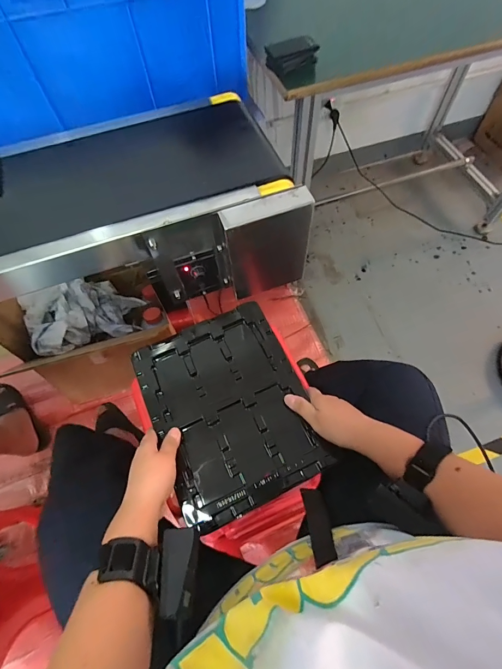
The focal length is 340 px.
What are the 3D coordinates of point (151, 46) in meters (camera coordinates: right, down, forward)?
(-0.171, -0.495, 0.577)

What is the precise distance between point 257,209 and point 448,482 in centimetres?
37.7

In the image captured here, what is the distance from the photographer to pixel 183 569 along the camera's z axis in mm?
314

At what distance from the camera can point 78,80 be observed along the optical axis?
0.592m

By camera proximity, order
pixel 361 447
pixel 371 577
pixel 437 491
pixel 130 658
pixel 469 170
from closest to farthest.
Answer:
pixel 371 577, pixel 130 658, pixel 437 491, pixel 361 447, pixel 469 170

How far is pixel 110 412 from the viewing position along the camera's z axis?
89.4cm

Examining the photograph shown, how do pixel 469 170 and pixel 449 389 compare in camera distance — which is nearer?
pixel 449 389

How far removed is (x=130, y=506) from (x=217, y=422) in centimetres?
15.7

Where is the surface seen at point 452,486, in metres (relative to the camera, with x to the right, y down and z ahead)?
(0.204, 0.155, 0.341)

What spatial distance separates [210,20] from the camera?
56.6 cm

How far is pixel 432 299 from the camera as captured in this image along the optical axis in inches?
50.08

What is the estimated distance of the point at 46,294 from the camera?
93.8 centimetres

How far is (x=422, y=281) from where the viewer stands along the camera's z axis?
4.293 ft

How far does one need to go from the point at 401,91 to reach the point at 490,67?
0.325m

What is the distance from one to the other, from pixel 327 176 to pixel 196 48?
1.054 m

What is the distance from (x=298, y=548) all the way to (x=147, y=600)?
0.151m

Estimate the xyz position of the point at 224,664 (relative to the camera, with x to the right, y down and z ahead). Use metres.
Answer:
(-0.016, 0.202, 0.205)

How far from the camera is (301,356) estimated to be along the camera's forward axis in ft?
3.767

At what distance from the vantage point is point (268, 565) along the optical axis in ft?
1.124

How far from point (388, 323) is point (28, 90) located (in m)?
1.157

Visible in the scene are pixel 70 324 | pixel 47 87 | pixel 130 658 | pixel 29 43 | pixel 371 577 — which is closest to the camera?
pixel 371 577

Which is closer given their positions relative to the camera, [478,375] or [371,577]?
[371,577]

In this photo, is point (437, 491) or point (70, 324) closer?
point (437, 491)
